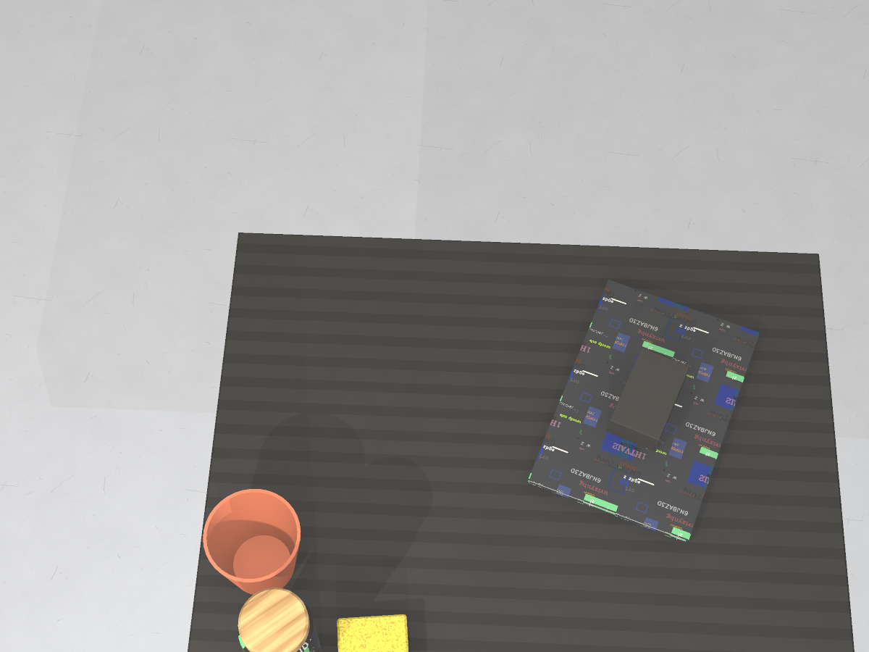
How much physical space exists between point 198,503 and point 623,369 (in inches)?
34.41

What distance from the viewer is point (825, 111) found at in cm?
234.8

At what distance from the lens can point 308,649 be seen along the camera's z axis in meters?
1.153

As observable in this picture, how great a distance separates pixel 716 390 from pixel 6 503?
3.718 feet

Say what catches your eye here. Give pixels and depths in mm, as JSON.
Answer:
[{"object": "cup", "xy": [253, 540], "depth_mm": 1305}, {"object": "box", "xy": [647, 399], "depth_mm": 1330}]

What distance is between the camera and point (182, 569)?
6.565ft

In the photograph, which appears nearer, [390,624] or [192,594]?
[390,624]

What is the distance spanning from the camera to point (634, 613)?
127.8 centimetres

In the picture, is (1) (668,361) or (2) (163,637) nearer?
(1) (668,361)

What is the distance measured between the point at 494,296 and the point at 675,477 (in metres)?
0.256

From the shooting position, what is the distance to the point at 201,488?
2055 mm

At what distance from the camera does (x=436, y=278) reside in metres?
1.432

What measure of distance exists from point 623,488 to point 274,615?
0.365 meters

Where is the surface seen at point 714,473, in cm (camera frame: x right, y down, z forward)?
(26.3, 13.9, 133.8)

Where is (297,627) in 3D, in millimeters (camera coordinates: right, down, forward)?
(-108, 239, 1130)

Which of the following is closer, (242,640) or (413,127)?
(242,640)

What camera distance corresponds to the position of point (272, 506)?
1255 millimetres

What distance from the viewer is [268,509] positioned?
1.265m
